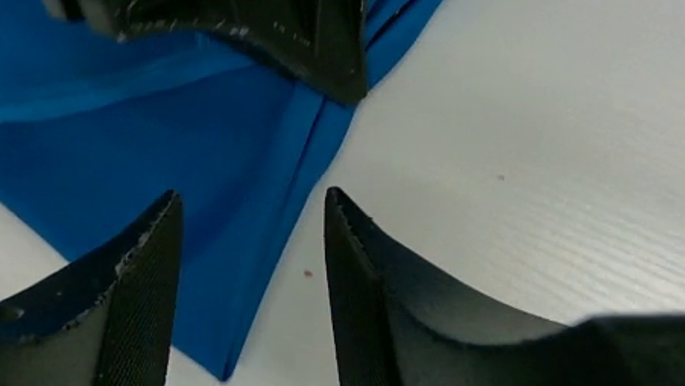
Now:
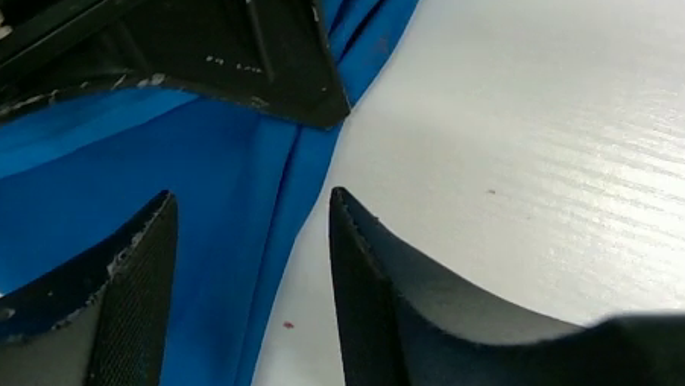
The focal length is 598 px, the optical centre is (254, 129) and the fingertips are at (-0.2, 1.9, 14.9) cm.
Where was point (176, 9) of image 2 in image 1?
out of view
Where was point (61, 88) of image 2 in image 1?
[179, 19]
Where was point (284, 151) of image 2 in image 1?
[310, 120]
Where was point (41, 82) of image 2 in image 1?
[167, 11]
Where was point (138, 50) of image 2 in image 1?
[234, 4]
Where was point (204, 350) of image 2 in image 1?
[218, 285]
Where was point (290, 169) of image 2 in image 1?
[313, 136]
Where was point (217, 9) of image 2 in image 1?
out of view
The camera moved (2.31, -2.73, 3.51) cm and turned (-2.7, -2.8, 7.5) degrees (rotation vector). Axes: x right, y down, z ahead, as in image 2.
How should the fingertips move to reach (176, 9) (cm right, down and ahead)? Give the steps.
Match in image 1: out of view, so can't triangulate
Depth by eye ≈ 16.3 cm
Right of the camera = (x − centre x) × depth ÷ focal length = (176 − 254) × 16.3 ÷ 598 = -2.1 cm
Down from the camera = (y − centre y) × depth ÷ focal length = (9 − 129) × 16.3 ÷ 598 = -3.3 cm
Offset = (right, down, depth) − fingertips = (-2.1, -3.3, 16.3) − (-0.2, 1.9, 14.9) = (-1.9, -5.2, 1.4) cm
Between the fingers? no
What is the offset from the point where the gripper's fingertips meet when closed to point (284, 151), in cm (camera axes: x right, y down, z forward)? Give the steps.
Match in image 1: (310, 120)
Lens distortion: small
Corrected for the turn = (310, 120) rotated by (2.7, 2.8, -7.5) degrees = (336, 82)
Shift in y = 82 − 151 = -69 px
Pixels from centre = 82 − 129 = -47 px
Depth = (focal length × move down − pixels from centre × move ahead) ÷ shift = (598 × (-2.73) − (-47) × 3.51) ÷ (-69) = (-1632.54 − (-164.97)) ÷ (-69) = -1467.57 ÷ (-69) = 21.3 cm
Right of the camera = (x − centre x) × depth ÷ focal length = (284 − 254) × 21.3 ÷ 598 = 1.1 cm
Down from the camera = (y − centre y) × depth ÷ focal length = (151 − 129) × 21.3 ÷ 598 = 0.8 cm
Offset = (right, down, depth) − fingertips = (1.1, 0.8, 21.3) − (-0.2, 1.9, 14.9) = (1.3, -1.1, 6.4) cm
Between the fingers? no
